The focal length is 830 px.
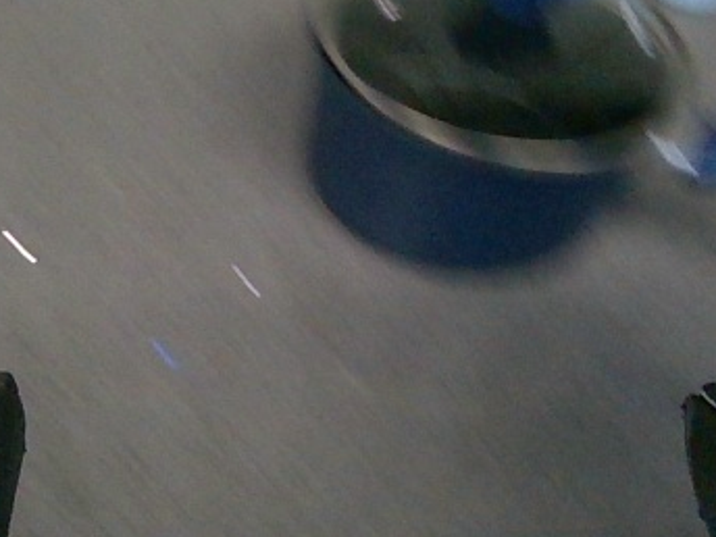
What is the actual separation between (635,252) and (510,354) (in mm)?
91

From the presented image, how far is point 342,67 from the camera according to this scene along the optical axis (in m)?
0.310

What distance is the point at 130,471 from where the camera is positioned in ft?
0.916

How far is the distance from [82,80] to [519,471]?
0.849 feet

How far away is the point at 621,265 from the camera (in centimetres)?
39.0

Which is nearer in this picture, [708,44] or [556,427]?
[556,427]

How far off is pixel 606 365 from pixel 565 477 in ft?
0.192

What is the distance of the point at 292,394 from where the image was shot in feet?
1.025

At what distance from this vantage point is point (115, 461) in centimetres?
28.0

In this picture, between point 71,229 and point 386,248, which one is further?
point 386,248

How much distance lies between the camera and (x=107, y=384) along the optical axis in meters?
0.297

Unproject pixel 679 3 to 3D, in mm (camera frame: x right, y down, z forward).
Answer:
(202, -168, 538)

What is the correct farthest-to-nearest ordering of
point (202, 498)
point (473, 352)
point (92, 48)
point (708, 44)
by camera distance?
point (708, 44)
point (92, 48)
point (473, 352)
point (202, 498)

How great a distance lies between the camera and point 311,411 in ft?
1.017

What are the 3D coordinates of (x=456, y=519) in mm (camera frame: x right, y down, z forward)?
(34, 87, 298)

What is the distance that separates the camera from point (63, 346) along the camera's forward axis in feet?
0.987

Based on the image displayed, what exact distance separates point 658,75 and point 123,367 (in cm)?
23.5

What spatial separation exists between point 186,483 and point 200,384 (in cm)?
3.9

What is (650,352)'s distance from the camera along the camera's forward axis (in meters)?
0.365

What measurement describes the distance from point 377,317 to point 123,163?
0.130 meters

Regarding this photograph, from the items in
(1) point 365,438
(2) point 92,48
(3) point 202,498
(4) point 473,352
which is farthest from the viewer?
(2) point 92,48

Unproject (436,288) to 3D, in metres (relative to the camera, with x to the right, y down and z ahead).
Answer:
(0.033, 0.008, 0.361)

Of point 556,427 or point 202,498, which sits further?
point 556,427
